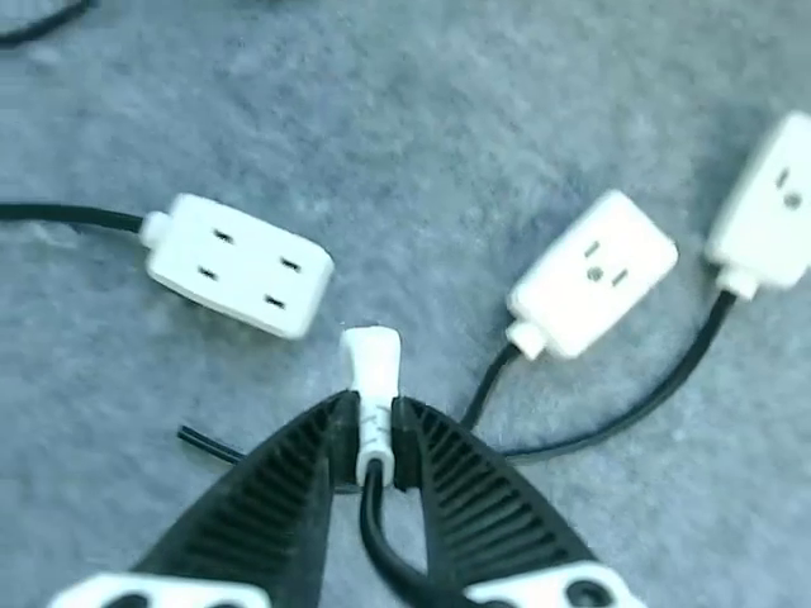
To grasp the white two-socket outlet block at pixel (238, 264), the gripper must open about 3.0 cm.
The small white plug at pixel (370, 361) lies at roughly 13.9 cm from the camera.
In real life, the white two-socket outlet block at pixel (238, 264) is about 5.9 cm long.
